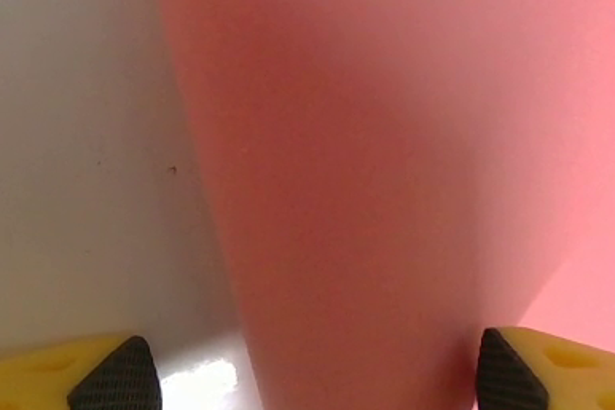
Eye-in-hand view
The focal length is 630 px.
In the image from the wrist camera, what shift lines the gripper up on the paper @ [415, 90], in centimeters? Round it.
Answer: right 2 cm and up 3 cm
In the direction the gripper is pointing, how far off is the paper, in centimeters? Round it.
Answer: roughly 2 cm
